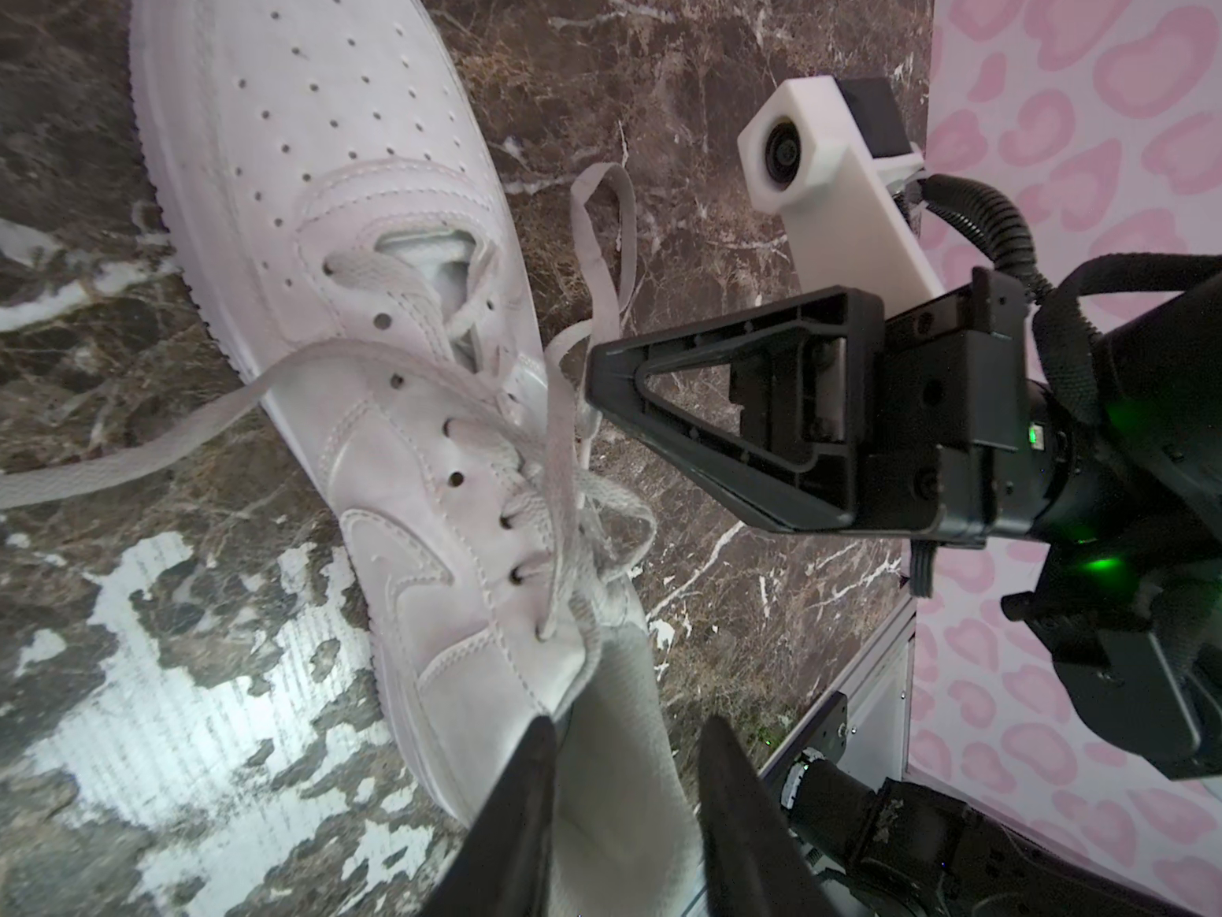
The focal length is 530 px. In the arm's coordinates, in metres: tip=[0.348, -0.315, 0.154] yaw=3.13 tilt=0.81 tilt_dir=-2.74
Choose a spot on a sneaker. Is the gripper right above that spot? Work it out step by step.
Sneaker: pixel (323, 173)
Where the gripper would land: (481, 644)
Gap right in the picture ≈ -0.017 m
Gap up in the picture ≈ 0.103 m
Picture right, in the arm's axes = (cos(yaw), sin(yaw)) = (cos(3.13), sin(3.13)) = (-1.000, 0.012)
Picture up, in the arm's axes = (-sin(yaw), cos(yaw)) = (-0.012, -1.000)
Move = gap right × picture right + gap up × picture up = -0.017 × (-1.000, 0.012) + 0.103 × (-0.012, -1.000) = (0.016, -0.103) m
Target = tip + move = (0.348, -0.315) + (0.016, -0.103) = (0.364, -0.418) m
Distance to move = √(0.016² + (-0.103)²) = 0.104 m
Lined up (within 0.02 m)? 0.104 ≥ 0.02, so no
